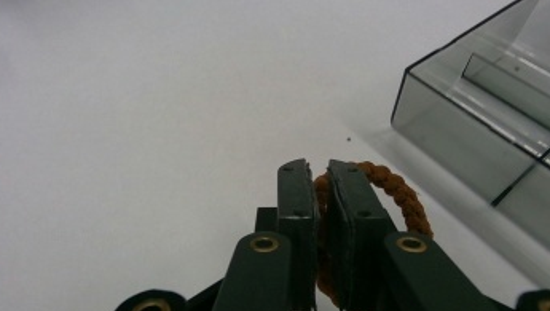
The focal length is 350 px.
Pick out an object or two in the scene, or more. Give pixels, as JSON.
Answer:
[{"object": "brown braided ring", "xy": [397, 193]}]

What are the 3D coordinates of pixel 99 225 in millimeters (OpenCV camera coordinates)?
(-80, 32, 160)

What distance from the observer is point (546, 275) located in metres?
0.135

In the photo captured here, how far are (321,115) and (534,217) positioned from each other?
0.360 ft

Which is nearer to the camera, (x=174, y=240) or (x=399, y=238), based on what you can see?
(x=399, y=238)

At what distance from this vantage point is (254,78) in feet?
0.708

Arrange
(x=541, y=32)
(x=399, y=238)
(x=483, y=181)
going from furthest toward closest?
(x=541, y=32), (x=483, y=181), (x=399, y=238)

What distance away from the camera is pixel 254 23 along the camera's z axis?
25.2 centimetres

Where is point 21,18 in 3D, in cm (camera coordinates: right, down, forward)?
(-19.1, -10.3, 27.0)

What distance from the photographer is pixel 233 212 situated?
16.1cm

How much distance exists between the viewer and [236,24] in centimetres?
25.2

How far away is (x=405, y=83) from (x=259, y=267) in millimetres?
118

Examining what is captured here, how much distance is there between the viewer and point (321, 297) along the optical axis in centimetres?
13.6

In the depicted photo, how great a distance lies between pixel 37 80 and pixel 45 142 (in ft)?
0.189

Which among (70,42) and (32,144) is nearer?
(32,144)

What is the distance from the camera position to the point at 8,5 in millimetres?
281

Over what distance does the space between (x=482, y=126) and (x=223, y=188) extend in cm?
11.4

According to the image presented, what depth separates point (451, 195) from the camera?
0.524ft
